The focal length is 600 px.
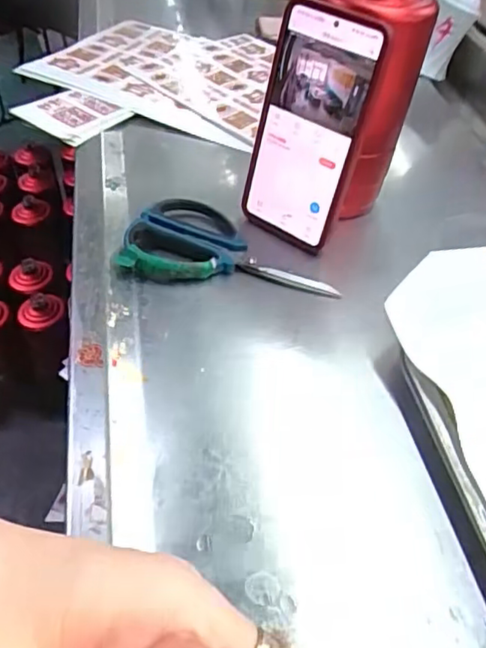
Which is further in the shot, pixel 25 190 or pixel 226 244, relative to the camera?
pixel 25 190

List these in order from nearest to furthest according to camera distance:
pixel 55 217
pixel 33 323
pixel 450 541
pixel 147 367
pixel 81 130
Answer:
pixel 450 541, pixel 147 367, pixel 81 130, pixel 33 323, pixel 55 217

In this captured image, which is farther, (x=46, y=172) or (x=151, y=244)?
(x=46, y=172)

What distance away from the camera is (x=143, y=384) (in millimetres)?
375

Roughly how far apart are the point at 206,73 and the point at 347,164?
33.7 centimetres

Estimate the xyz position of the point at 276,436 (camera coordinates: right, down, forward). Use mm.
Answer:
(19, 66, 351)

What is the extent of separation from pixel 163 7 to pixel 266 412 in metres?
1.16

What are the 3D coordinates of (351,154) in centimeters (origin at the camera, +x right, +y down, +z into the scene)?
(7.9, -12.4, 43.3)

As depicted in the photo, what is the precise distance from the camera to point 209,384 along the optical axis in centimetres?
37.9

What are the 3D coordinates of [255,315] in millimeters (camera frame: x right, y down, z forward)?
(9, -6, 418)

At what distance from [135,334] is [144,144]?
26.1 centimetres

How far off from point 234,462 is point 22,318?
2.433ft

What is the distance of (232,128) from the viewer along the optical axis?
1.987ft

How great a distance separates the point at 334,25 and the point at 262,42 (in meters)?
0.40

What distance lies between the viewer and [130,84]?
2.121 ft

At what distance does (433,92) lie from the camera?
30.86 inches

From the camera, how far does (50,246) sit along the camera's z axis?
1.09 metres

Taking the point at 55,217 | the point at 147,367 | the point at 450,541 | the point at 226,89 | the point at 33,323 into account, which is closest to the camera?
the point at 450,541

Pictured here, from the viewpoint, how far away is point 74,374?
1.227 feet

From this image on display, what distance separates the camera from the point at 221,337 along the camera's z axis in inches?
15.77

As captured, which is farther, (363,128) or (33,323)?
(33,323)

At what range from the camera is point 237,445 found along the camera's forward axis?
0.35 m

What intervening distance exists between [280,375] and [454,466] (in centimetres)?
11.5
